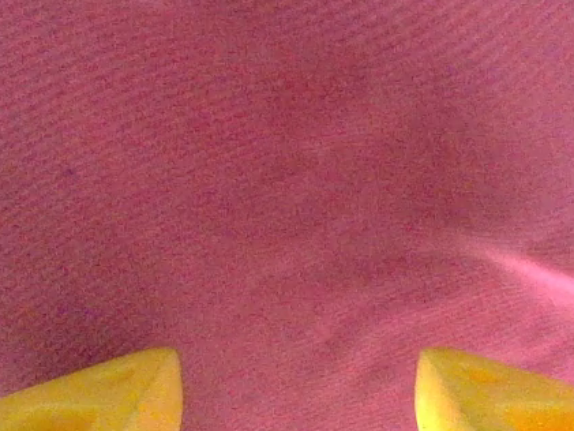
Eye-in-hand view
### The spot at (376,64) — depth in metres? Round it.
0.08

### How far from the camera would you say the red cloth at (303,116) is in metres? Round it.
0.09

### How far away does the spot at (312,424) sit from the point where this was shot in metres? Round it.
0.13

